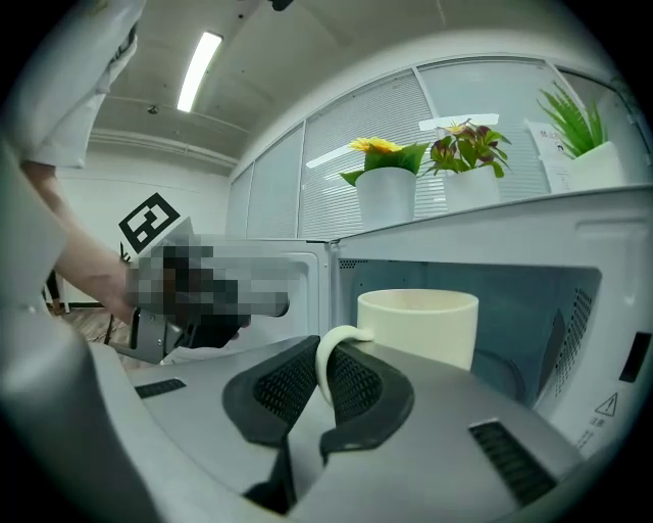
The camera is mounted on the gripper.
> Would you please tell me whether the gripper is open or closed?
The gripper is closed around the handle of a mug.
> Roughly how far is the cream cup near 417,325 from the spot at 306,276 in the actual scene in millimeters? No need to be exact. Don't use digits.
two hundred five millimetres
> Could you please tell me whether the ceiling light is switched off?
No, the ceiling light is switched on.
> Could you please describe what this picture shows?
A gripper holds a cream mug by its handle in front of an open white microwave with potted plants on top, while a person's arm and a partly pixelated device are visible on the left.
